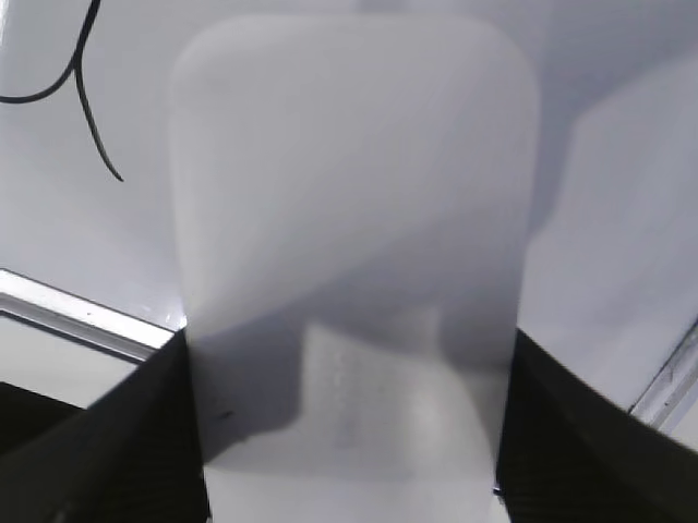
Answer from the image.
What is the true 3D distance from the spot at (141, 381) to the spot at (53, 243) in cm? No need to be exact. 13 centimetres
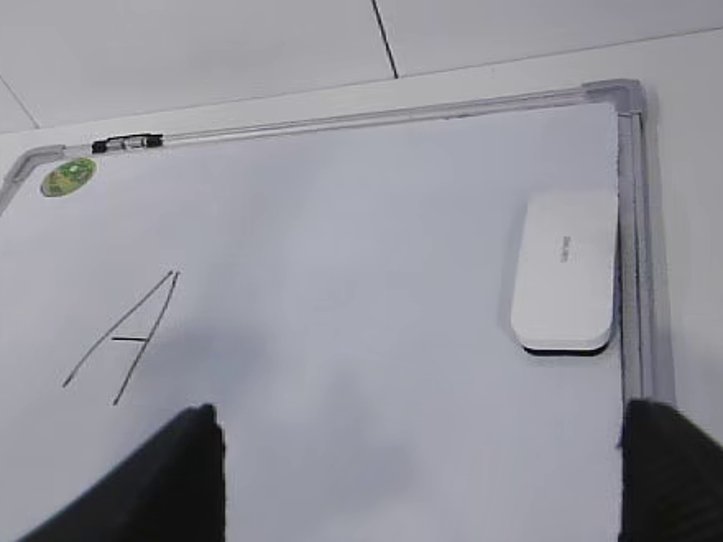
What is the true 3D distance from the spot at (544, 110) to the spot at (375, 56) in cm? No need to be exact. 19 centimetres
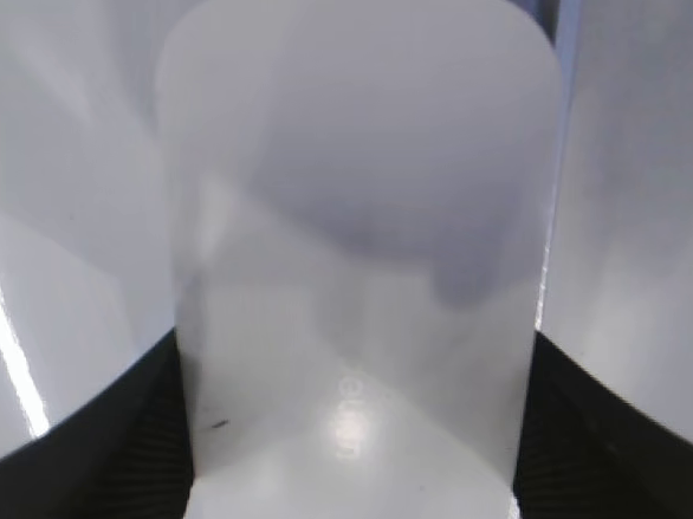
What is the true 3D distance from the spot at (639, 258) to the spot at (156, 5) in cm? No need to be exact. 13 centimetres
